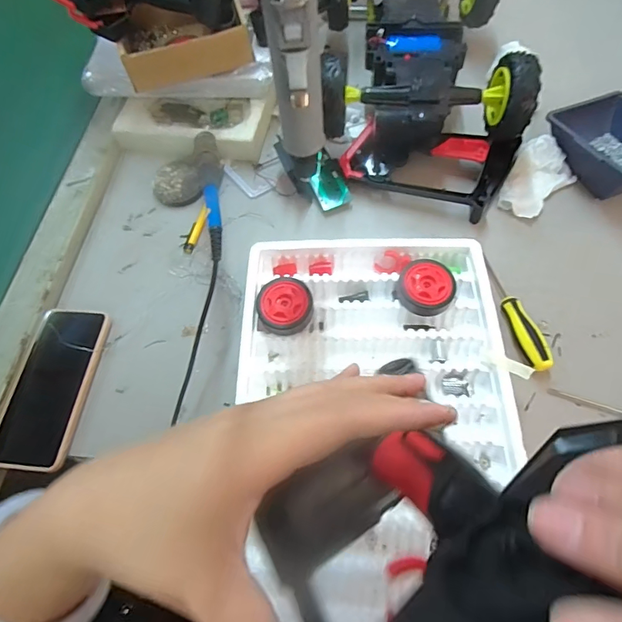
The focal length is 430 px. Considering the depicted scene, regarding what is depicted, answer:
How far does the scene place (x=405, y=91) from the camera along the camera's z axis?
0.482 m

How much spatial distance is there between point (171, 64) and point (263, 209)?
0.216 metres

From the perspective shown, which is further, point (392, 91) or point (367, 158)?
point (367, 158)

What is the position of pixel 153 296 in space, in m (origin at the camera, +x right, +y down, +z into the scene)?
(-0.183, -0.018, 0.502)

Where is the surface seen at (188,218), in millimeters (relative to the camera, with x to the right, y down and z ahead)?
(-159, -121, 548)

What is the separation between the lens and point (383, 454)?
24.6 centimetres

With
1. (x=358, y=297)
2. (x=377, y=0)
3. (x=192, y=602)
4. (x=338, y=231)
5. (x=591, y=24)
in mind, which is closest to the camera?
(x=192, y=602)

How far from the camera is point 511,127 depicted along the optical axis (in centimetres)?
48.0

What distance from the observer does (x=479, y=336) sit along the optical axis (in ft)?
1.417

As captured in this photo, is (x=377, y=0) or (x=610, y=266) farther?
(x=377, y=0)

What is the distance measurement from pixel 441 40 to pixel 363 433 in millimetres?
563

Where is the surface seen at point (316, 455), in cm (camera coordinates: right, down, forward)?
(0.2, 5.4, 16.8)

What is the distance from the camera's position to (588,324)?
0.463 m

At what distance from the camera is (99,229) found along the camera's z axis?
54.2 cm

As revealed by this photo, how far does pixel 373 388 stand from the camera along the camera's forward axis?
0.215 meters

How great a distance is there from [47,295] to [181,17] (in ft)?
1.407

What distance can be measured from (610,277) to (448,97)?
0.902 ft

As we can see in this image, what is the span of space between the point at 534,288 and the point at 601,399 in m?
0.129

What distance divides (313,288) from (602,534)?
0.374 m

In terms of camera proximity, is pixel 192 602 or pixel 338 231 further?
pixel 338 231

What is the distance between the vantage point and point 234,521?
16.3 centimetres

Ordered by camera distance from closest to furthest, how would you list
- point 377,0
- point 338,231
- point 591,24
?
point 338,231
point 377,0
point 591,24

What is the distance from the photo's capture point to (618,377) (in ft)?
1.446
